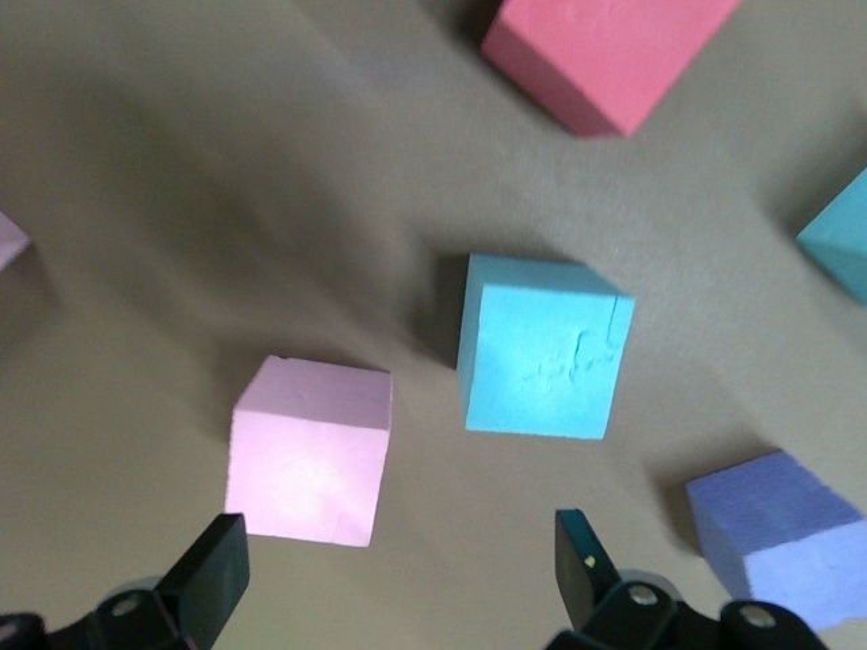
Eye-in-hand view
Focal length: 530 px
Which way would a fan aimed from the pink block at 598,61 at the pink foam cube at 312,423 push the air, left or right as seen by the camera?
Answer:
left
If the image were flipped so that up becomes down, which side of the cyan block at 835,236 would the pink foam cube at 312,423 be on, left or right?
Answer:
left
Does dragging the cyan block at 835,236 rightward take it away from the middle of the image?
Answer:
yes
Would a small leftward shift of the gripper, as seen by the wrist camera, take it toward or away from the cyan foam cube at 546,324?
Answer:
away from
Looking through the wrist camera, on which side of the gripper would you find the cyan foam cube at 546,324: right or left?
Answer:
right
